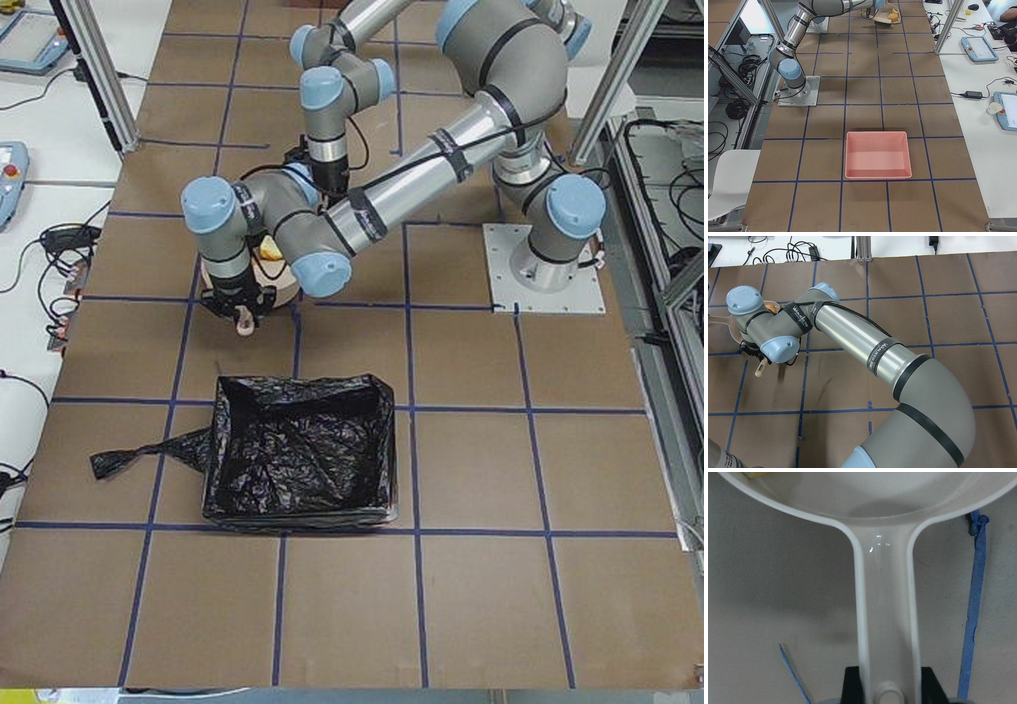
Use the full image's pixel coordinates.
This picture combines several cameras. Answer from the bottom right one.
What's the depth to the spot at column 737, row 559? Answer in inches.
About 10 in
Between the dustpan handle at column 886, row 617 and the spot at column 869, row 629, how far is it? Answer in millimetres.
About 11 mm
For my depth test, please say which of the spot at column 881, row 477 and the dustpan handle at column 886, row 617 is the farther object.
The spot at column 881, row 477
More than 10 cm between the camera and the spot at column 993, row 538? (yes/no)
Yes
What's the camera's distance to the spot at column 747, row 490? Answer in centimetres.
About 18 cm
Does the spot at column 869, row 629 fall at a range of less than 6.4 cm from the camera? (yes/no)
No
